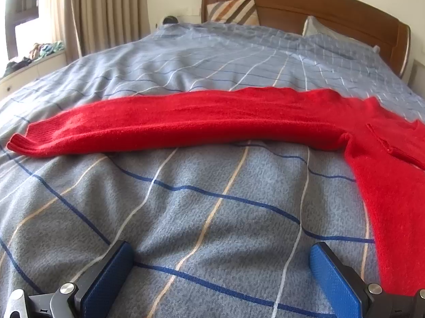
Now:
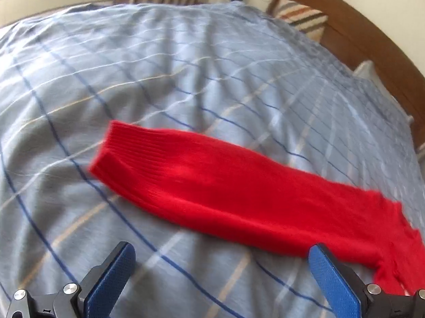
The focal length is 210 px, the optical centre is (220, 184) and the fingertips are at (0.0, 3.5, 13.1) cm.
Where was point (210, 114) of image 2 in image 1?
[105, 96]
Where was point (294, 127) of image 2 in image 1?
[194, 75]
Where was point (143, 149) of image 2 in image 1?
[45, 129]
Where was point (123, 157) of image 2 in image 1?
[32, 138]
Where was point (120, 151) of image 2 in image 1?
[32, 136]
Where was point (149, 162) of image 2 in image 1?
[47, 134]
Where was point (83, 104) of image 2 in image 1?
[18, 126]
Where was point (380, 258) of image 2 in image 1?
[343, 132]
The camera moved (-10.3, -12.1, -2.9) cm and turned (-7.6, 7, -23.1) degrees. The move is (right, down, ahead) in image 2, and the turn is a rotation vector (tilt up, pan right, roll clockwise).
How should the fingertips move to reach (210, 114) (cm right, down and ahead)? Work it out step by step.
Match in image 1: (105, 96)
Lens distortion: too large to triangulate
Estimated depth ≈ 21.9 cm
Right of the camera ≈ -1.0 cm
Down from the camera ≈ -7.5 cm
From the fingertips = (right, down, depth) − fingertips = (-1.0, -7.5, 21.9) − (0.0, 3.5, 13.1) = (-1.0, -11.0, 8.8) cm
Between the fingers? no
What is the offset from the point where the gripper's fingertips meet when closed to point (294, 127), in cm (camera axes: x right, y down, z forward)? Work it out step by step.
Match in image 1: (194, 75)
Lens distortion: too large to triangulate
Estimated depth ≈ 28.1 cm
Right of the camera ≈ 10.7 cm
Down from the camera ≈ -8.2 cm
From the fingertips = (right, down, depth) − fingertips = (10.7, -8.2, 28.1) − (0.0, 3.5, 13.1) = (10.7, -11.7, 15.0) cm
Between the fingers? no
